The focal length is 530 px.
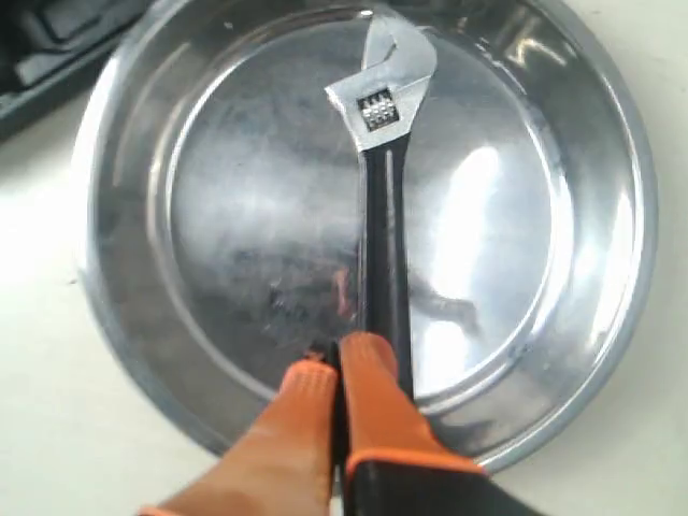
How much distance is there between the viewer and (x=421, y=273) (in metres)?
0.253

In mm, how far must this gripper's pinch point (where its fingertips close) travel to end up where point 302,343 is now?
132

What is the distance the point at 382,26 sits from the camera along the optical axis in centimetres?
25.1

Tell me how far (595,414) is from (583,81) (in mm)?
153

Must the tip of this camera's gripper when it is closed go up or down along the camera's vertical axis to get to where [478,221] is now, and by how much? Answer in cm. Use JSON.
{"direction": "up", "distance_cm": 3.8}

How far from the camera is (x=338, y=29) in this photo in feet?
0.827

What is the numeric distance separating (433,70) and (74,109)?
6.83 inches

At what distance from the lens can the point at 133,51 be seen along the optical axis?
22.0 centimetres

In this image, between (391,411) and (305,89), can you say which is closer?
(391,411)

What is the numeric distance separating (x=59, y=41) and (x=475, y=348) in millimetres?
238

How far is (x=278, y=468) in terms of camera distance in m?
0.069

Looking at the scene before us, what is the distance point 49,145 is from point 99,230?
0.214ft

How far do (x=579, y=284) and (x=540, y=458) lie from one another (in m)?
0.085

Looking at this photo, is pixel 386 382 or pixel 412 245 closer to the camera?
pixel 386 382

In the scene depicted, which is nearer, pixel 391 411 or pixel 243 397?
pixel 391 411

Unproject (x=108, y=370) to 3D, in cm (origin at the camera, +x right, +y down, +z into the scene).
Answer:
(-11.4, 6.5, 25.9)

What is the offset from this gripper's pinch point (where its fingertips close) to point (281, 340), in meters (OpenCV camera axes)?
(-0.028, 0.018, 0.130)

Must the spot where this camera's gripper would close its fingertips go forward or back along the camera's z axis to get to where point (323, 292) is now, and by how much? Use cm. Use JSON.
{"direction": "forward", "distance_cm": 13.0}

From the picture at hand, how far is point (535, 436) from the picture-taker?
0.220 metres

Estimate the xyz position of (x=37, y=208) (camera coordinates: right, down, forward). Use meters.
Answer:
(-0.148, -0.013, 0.260)

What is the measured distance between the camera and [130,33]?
220 millimetres

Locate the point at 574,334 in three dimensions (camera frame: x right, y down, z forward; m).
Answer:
(0.104, 0.044, 0.239)

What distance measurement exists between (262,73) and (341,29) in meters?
0.043

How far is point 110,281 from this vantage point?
22.6 centimetres

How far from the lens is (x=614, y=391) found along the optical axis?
0.252m
